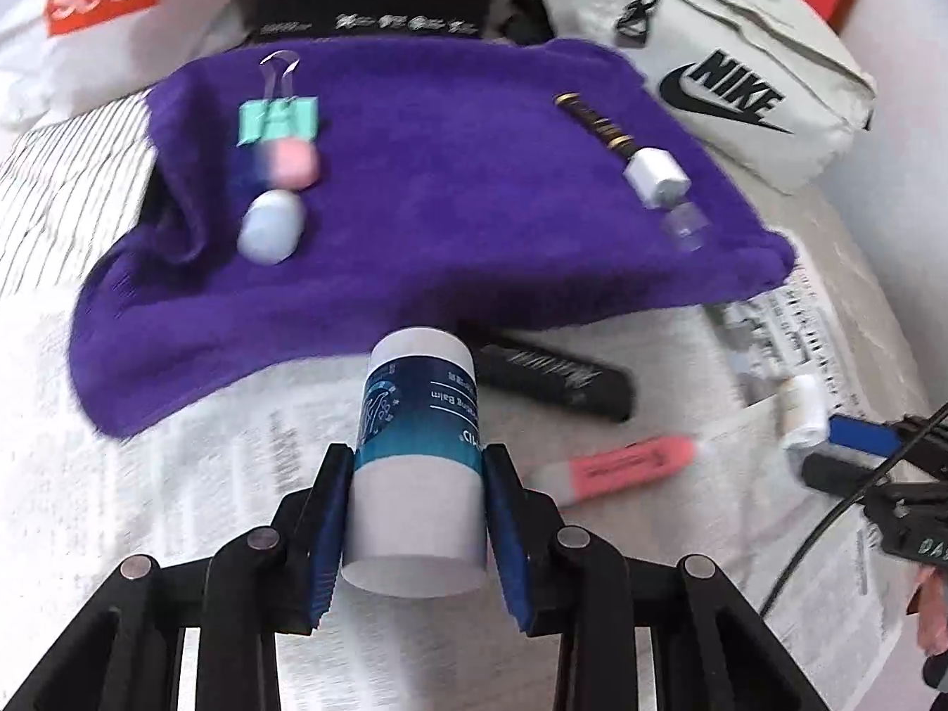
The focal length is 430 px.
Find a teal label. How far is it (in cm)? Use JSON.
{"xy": [419, 418], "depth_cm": 10.0}
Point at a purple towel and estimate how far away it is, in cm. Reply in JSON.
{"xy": [458, 224], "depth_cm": 19.8}
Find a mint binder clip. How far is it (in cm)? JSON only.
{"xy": [278, 119], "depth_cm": 20.6}
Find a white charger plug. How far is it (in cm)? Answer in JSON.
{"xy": [655, 174], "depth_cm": 21.4}
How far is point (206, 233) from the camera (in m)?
0.160
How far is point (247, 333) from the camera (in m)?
0.133
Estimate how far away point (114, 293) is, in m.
0.121
